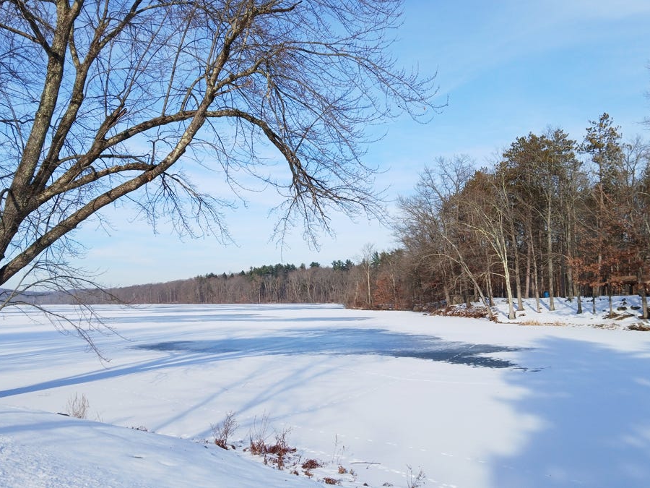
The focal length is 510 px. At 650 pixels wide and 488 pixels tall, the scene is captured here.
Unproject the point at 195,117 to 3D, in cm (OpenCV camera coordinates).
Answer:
(-148, -144, 579)

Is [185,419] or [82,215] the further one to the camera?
[185,419]

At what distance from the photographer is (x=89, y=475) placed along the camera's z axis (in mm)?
2798

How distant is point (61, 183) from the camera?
236 inches

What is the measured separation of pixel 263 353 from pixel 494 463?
11.4 m

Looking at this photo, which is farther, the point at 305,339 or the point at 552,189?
the point at 552,189

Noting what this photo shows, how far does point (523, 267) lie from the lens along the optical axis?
4244 centimetres

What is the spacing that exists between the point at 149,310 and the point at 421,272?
43.6 meters

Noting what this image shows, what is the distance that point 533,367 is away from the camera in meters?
13.1

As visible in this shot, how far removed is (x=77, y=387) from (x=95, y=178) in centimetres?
693

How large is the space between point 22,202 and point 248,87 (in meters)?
2.96

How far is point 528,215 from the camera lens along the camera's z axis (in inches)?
1462

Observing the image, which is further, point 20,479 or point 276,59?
point 276,59

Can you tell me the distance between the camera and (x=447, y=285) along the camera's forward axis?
4435cm

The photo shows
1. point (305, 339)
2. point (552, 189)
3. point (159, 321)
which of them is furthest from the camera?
point (159, 321)

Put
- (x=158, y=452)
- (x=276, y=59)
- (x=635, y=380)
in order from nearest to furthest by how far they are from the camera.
(x=158, y=452) → (x=276, y=59) → (x=635, y=380)

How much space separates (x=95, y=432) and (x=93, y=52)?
4687 millimetres

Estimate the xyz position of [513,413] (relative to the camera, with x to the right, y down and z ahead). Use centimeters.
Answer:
(311, 280, 859)

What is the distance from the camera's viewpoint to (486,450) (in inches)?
271

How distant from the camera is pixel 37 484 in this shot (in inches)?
98.8

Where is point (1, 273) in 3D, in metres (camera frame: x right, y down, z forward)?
(-3.97, 0.36, 6.11)

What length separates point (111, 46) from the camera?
254 inches

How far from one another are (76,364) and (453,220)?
2711 centimetres
